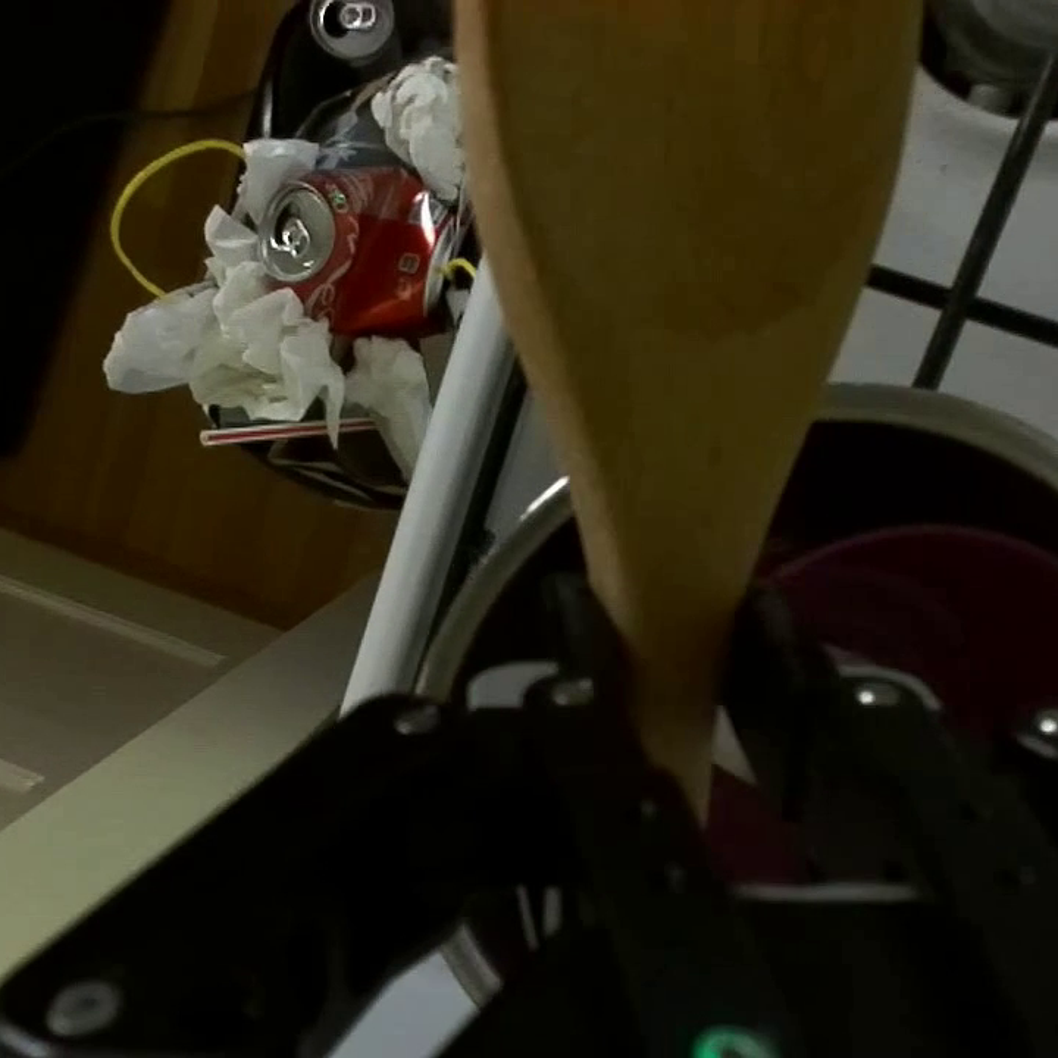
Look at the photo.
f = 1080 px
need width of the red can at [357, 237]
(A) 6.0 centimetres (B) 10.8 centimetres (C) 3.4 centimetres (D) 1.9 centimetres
(B)
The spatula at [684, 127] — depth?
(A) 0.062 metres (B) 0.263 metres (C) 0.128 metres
(C)
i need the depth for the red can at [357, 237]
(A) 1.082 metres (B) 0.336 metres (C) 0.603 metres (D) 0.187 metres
(C)
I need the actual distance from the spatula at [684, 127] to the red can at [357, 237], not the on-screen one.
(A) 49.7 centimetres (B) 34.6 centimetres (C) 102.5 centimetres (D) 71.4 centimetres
(A)
